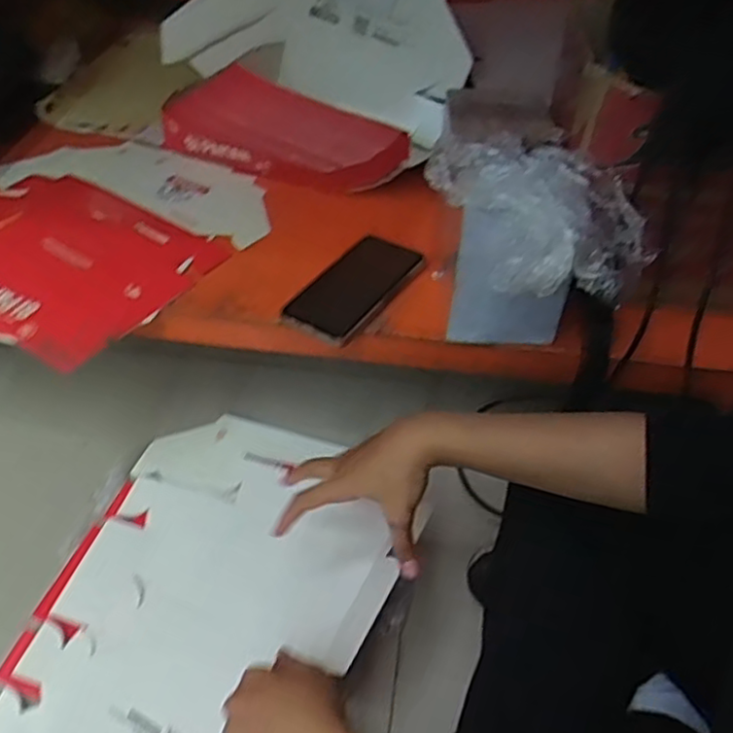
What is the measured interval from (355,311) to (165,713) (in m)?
0.41

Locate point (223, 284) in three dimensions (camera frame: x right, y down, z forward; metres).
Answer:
(-0.147, -0.084, 0.707)

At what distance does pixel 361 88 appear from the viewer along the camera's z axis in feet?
3.03

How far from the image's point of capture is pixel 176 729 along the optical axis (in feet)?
1.91

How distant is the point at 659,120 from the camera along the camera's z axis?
1.876 feet

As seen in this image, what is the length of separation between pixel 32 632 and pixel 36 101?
73.1 centimetres

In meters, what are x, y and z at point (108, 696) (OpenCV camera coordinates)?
(-0.229, 0.293, 0.612)

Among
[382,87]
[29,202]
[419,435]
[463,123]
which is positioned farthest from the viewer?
[382,87]

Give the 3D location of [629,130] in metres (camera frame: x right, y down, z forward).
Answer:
(0.221, -0.198, 0.581)

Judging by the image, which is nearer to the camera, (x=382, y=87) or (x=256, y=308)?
(x=256, y=308)

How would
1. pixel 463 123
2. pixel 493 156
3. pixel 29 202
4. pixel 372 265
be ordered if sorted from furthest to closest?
pixel 29 202, pixel 372 265, pixel 463 123, pixel 493 156

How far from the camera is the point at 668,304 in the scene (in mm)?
697

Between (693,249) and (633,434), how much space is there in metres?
0.24

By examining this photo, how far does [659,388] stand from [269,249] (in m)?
0.44

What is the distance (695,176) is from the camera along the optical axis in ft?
1.92

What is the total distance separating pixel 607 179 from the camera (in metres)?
0.58

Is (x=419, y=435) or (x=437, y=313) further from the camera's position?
(x=437, y=313)

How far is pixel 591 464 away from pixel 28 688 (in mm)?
528

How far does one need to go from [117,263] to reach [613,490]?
0.55 metres

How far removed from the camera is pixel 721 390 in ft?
2.18

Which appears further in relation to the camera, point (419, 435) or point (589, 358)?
point (589, 358)

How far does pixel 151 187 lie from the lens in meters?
0.85

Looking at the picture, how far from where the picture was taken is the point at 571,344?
65.6 centimetres
